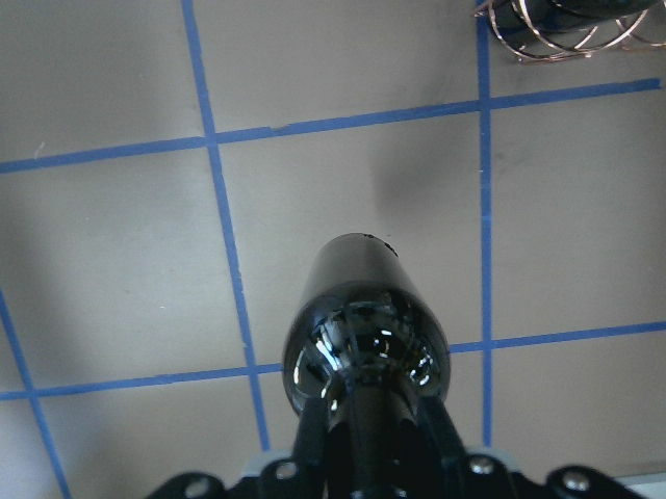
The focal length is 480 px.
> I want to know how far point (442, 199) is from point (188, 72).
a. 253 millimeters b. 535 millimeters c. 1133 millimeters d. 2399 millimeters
a
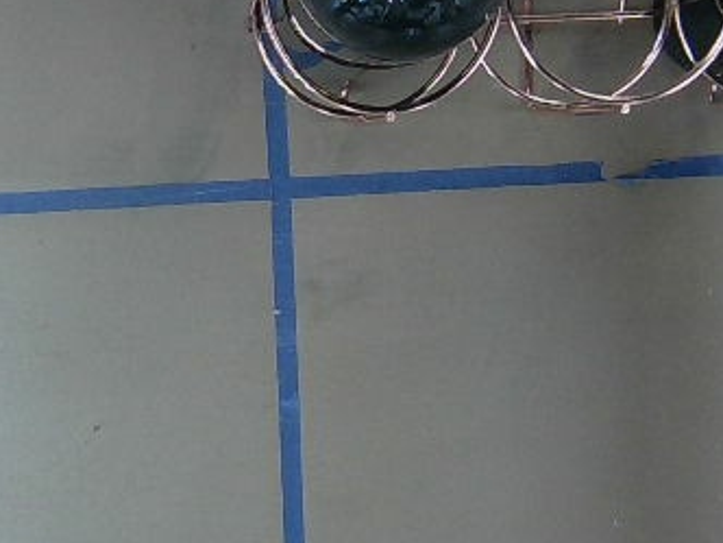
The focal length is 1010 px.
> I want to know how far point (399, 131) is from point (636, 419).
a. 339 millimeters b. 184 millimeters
b
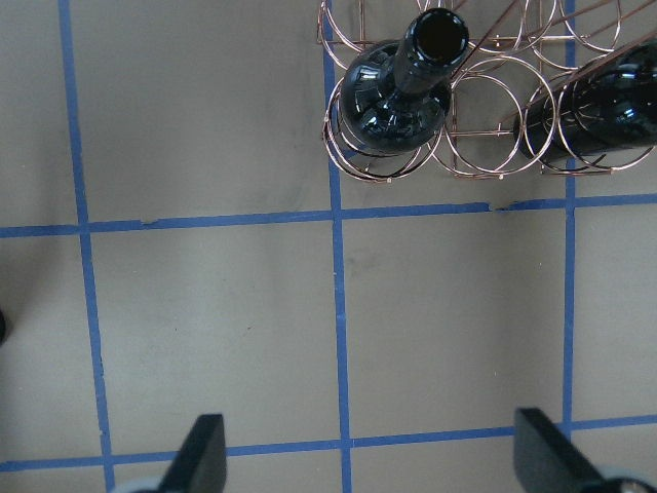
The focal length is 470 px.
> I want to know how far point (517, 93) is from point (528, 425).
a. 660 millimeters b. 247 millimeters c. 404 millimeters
c
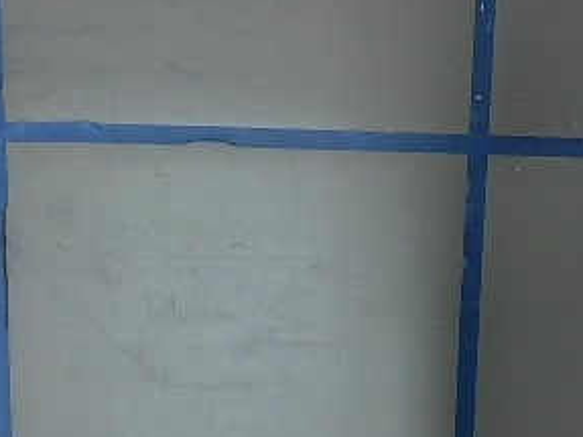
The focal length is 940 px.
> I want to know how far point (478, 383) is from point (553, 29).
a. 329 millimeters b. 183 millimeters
b
